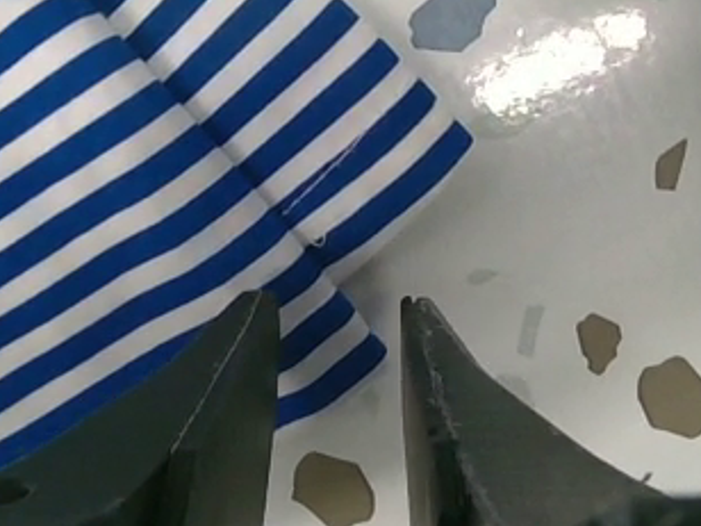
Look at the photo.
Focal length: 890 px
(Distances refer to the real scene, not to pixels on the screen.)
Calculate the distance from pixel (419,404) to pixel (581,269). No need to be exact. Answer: 3 in
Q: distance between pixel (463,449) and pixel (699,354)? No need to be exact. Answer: 4 in
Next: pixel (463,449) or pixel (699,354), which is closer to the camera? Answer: pixel (463,449)
